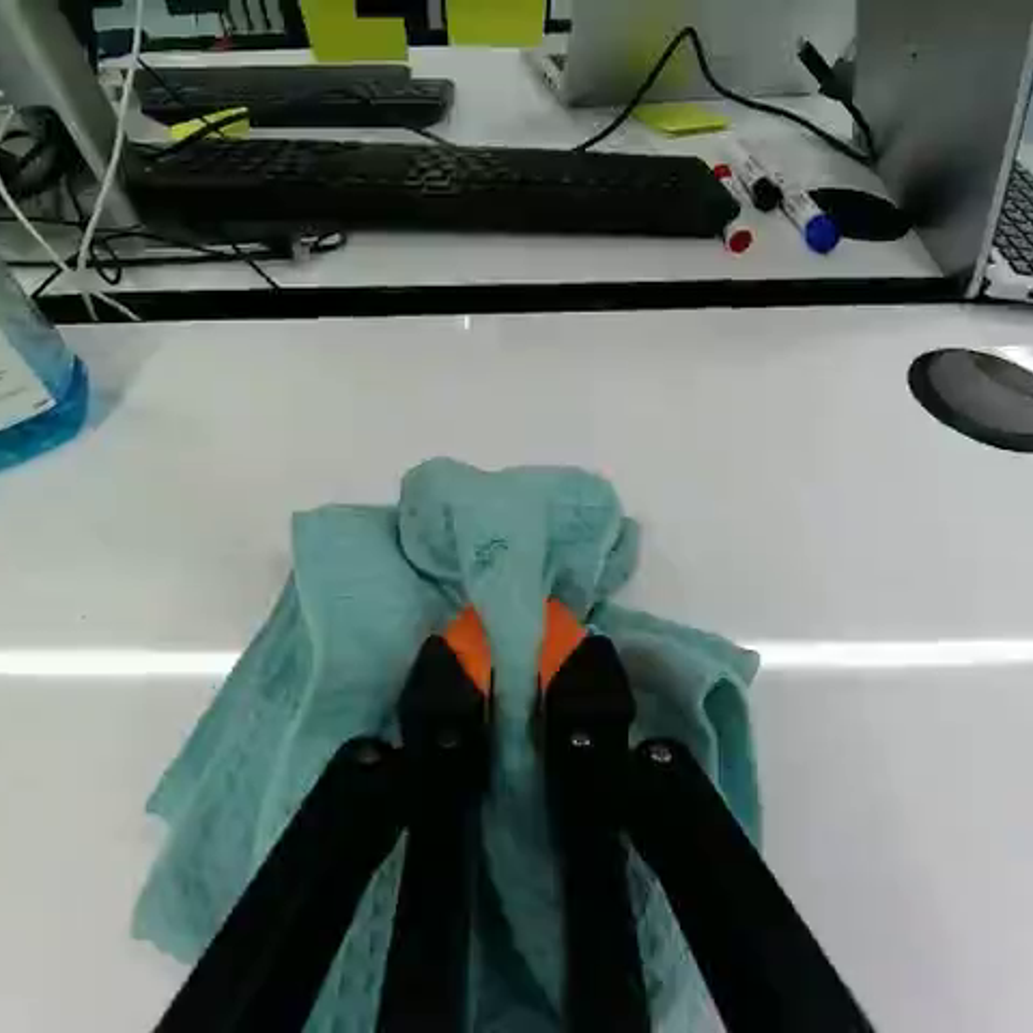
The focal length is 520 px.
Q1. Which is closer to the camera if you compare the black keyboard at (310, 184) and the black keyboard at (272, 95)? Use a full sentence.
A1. Of the two, the black keyboard at (310, 184) and the black keyboard at (272, 95), the one nearest the camera is the black keyboard at (310, 184).

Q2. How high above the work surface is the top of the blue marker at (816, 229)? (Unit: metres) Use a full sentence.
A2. The top of the blue marker at (816, 229) is 0.021 m above the work surface.

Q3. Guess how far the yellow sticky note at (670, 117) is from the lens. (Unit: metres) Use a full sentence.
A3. The image puts the yellow sticky note at (670, 117) at a depth of 0.519 m.

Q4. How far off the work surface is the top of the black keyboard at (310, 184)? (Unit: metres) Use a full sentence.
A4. The top of the black keyboard at (310, 184) is 0.038 m above the work surface.

